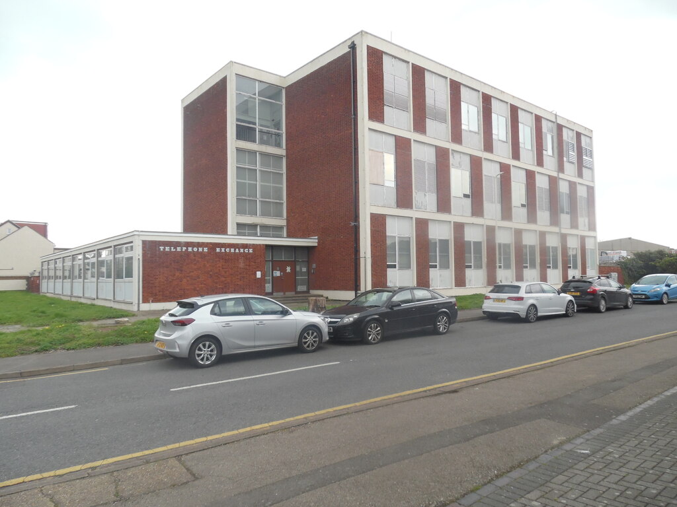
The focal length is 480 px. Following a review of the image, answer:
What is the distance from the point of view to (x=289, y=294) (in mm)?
25938

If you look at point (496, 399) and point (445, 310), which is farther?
point (445, 310)

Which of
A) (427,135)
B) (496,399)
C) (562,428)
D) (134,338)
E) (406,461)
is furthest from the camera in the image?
(427,135)

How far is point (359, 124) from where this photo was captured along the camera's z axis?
2378 cm

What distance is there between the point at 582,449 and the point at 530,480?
0.98m

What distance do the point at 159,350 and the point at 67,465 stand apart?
6233 mm

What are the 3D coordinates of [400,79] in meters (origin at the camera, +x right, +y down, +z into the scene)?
(3.29, -9.27, 25.56)

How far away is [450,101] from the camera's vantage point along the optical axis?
28.1 metres

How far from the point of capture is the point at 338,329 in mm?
12375

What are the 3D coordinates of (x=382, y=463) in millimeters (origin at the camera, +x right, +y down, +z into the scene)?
(409, 1957, 4465)

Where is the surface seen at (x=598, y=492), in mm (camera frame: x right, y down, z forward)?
(2016, 1852, 3723)

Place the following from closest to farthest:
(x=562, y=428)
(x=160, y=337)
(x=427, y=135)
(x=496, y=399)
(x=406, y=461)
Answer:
(x=406, y=461), (x=562, y=428), (x=496, y=399), (x=160, y=337), (x=427, y=135)

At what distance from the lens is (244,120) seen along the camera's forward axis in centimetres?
2825

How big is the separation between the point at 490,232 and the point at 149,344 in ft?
75.8

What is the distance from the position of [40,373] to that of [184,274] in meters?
11.6

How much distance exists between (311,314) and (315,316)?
0.32ft

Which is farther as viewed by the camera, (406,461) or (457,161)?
(457,161)

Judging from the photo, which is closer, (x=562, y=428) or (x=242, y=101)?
(x=562, y=428)

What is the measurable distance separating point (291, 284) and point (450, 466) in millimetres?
22199

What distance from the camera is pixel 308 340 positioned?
11227 mm

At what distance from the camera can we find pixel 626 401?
6406 millimetres

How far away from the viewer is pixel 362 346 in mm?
12219

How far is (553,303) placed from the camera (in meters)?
18.0
